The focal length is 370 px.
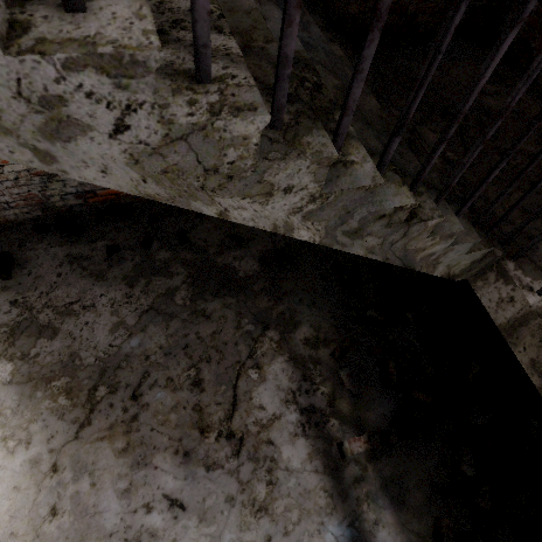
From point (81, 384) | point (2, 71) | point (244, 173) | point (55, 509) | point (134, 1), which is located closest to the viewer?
point (2, 71)

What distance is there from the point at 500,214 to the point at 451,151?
0.60 m

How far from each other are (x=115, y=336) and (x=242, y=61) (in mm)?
3212

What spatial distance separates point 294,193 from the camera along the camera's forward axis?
102cm

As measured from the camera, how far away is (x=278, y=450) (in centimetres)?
322

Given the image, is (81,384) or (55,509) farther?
(81,384)

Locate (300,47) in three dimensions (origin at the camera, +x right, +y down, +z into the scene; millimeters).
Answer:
(120, -885, 1425)

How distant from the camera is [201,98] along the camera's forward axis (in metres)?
0.76

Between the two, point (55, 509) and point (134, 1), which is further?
point (55, 509)

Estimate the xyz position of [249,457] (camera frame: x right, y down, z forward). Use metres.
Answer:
(-0.17, 1.52, 3.18)

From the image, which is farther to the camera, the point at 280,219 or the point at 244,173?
the point at 280,219

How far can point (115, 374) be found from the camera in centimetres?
339

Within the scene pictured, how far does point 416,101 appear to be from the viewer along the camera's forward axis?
101 centimetres

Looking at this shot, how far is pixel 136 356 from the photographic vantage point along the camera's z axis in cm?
348

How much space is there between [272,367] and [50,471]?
73.7 inches

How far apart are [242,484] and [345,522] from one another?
0.86 meters

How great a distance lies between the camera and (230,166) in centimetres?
86

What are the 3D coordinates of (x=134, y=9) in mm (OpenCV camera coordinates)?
(-235, -456, 641)

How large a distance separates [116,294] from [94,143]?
130 inches

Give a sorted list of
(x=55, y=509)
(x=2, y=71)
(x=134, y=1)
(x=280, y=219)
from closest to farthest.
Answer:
(x=2, y=71), (x=134, y=1), (x=280, y=219), (x=55, y=509)

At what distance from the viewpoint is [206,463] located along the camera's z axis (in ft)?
10.3

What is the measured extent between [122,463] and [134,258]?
6.15 feet

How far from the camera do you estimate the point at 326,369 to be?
359 cm
